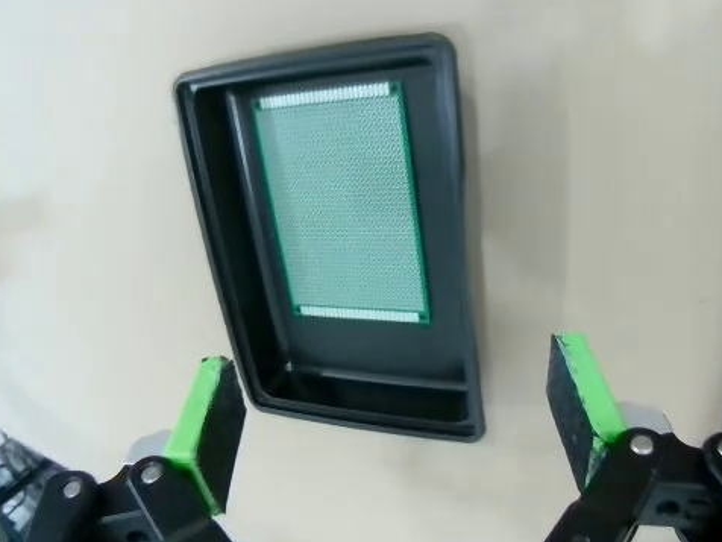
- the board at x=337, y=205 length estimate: 0.120 meters
